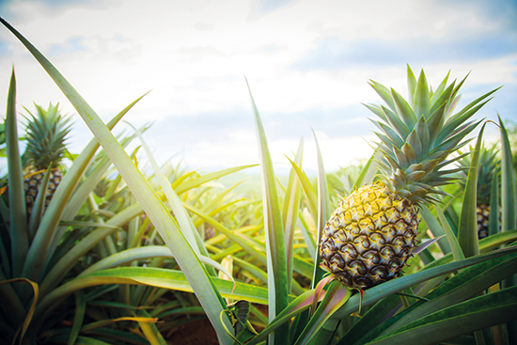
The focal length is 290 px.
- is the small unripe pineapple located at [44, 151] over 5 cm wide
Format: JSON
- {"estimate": true}
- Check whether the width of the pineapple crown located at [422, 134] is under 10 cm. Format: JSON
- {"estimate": false}
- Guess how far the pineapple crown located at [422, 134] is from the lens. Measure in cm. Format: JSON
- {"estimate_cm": 37.5}
